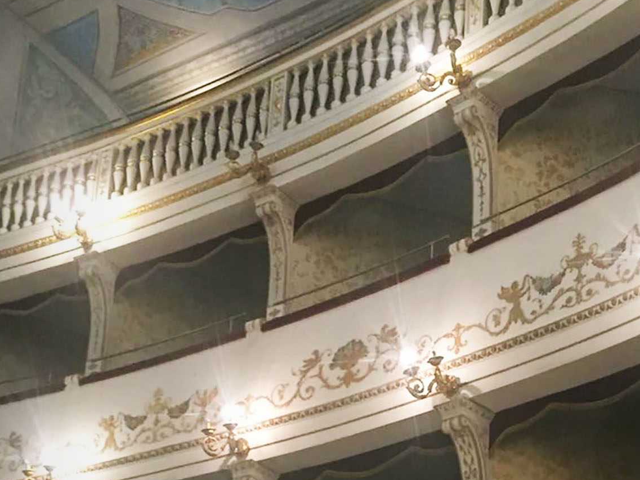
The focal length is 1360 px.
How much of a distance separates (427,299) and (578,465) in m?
1.71

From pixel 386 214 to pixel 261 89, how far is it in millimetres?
1720

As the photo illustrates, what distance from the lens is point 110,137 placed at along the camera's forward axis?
45.8 ft

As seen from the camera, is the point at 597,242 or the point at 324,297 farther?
the point at 324,297

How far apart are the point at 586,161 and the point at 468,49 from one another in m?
1.35

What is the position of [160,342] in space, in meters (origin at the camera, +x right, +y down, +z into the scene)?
(-1.50, 0.97, 12.82)

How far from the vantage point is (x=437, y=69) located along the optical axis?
11.3 metres

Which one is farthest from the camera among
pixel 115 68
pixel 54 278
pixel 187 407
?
pixel 115 68

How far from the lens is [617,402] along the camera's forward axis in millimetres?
9936

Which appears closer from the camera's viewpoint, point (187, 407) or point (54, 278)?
point (187, 407)

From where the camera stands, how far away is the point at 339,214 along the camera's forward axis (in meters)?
12.6

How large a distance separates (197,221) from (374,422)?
3365 mm

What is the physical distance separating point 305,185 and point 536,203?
2.29m

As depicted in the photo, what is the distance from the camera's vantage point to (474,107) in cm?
1105

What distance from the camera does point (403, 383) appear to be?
34.0 feet

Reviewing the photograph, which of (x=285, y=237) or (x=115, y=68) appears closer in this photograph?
(x=285, y=237)

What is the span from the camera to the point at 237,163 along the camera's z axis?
12609 millimetres

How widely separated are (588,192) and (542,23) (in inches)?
67.6

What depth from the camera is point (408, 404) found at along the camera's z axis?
10.3 m

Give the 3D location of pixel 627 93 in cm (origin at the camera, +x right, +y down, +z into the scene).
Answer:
(250, -119, 1103)

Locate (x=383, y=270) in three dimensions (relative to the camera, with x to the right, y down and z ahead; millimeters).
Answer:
(597, 293, 12872)

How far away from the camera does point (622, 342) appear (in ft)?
29.4

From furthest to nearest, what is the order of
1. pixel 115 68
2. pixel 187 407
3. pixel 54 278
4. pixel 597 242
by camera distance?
pixel 115 68, pixel 54 278, pixel 187 407, pixel 597 242
